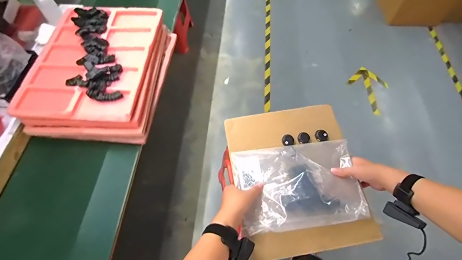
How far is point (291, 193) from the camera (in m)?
0.582
